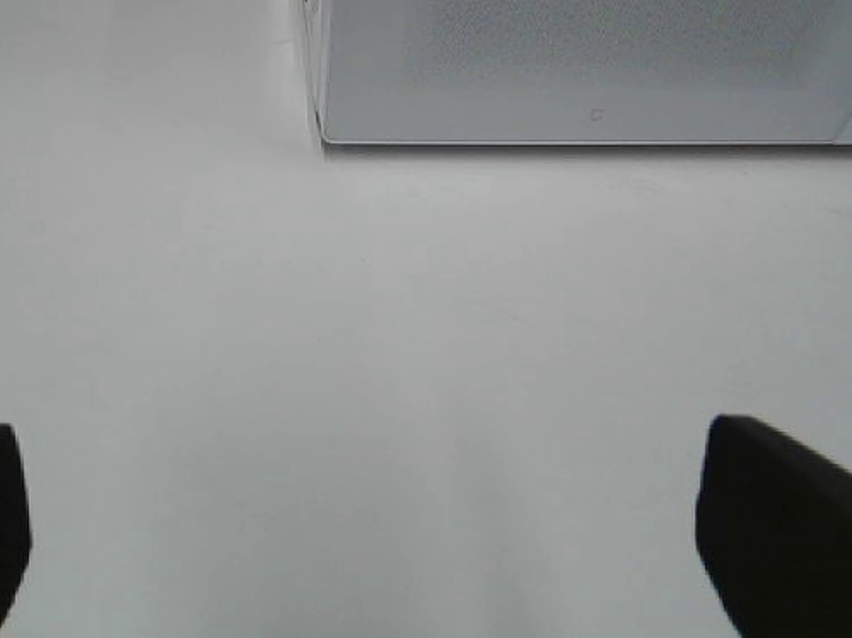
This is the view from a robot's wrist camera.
| the microwave at [477, 17] left/right from fingers | 0.065 meters to the right. |
| wrist-cam vertical offset from the tool axis to the microwave at [477, 17] | 0.034 meters up. |
